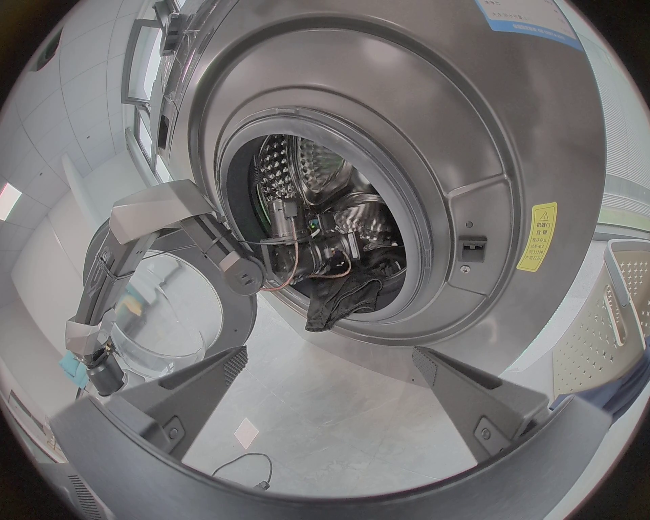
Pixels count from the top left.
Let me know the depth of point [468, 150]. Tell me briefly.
About 7.2 cm from the camera.

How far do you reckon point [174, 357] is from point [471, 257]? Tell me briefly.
It's about 63.3 cm.

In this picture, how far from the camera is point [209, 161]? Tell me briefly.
Around 21.2 cm.

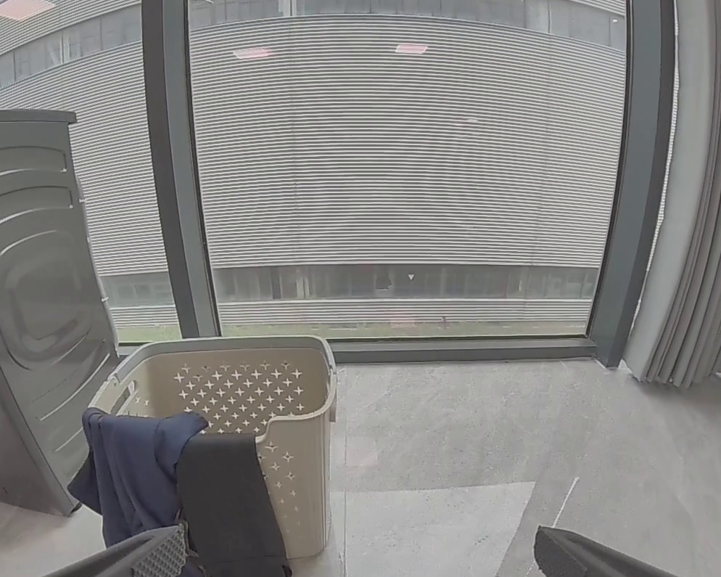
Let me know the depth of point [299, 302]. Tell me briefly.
About 131.6 cm from the camera.

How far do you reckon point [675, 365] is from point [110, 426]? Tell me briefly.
It's about 155.8 cm.

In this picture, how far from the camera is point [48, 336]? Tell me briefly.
Around 63.1 cm.

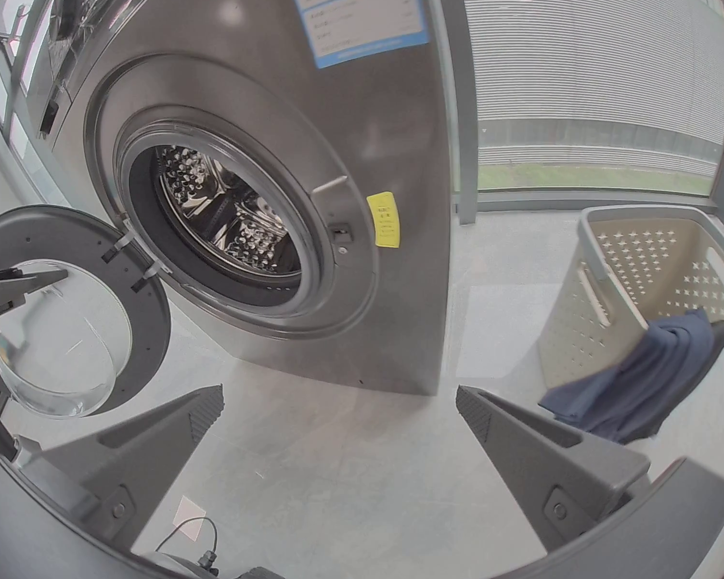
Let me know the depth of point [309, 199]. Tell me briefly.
About 21.0 cm from the camera.

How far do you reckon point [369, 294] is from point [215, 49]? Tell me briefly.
It's about 27.3 cm.

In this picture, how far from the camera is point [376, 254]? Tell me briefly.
Around 23.6 cm.

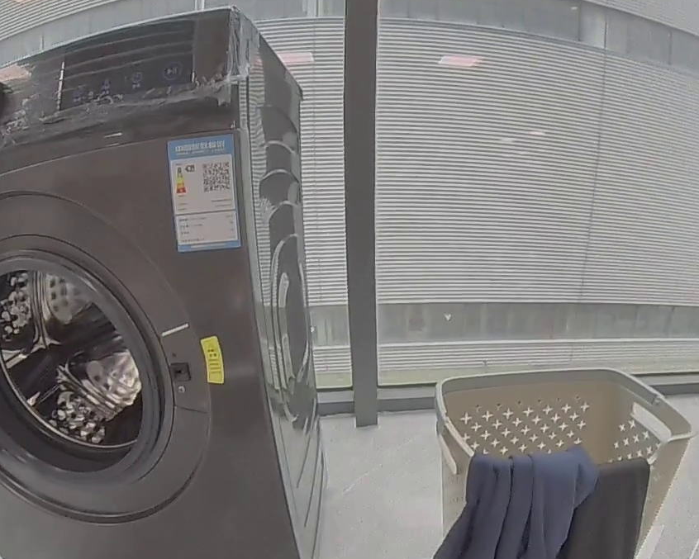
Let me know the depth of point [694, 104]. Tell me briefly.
About 112.7 cm from the camera.

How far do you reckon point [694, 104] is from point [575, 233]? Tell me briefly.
It's about 62.4 cm.

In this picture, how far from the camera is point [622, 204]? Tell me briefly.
Around 121.3 cm.

